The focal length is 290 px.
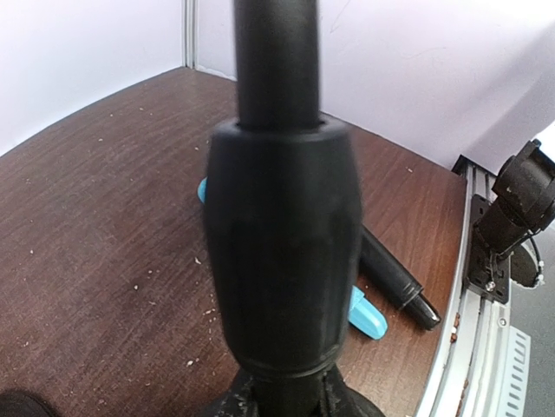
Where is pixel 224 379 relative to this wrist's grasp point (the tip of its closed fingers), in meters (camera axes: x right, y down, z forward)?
(-0.049, 0.075, 0.111)

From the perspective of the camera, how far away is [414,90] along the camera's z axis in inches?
18.87

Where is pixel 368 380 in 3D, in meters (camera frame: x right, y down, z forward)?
(0.072, 0.139, 0.215)

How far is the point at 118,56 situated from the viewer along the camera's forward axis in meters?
0.511

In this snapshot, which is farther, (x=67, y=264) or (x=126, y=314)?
(x=67, y=264)

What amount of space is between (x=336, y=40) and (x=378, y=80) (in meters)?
0.116

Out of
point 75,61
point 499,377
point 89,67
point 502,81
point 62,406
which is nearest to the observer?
point 62,406

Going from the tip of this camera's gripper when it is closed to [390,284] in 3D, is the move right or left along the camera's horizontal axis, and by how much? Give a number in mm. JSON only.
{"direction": "right", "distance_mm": 100}

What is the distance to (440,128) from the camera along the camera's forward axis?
495mm

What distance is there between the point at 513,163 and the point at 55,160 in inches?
24.82

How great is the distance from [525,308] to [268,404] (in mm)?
381

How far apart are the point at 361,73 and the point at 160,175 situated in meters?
0.420

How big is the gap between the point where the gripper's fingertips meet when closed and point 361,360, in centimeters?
16.6

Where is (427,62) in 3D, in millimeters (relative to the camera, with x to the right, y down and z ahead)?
(259, -280, 435)

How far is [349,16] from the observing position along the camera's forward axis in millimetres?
456

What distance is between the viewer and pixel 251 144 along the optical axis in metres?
0.039

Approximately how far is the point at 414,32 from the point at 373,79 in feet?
0.419

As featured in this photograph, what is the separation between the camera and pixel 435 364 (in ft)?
0.747

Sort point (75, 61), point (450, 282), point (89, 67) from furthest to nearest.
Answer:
point (89, 67) > point (75, 61) > point (450, 282)

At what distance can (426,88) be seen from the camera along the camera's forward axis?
0.464 metres

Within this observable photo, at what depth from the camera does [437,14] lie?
0.372 metres

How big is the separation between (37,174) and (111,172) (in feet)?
0.454

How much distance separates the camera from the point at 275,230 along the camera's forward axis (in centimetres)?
4.1

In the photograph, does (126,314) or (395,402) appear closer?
(395,402)

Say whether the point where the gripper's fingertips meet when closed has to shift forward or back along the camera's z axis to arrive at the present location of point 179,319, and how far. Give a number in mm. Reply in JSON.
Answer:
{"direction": "forward", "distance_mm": 141}

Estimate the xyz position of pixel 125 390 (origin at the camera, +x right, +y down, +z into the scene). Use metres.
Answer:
(-0.128, 0.138, 0.182)

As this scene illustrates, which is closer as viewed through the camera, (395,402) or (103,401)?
(103,401)
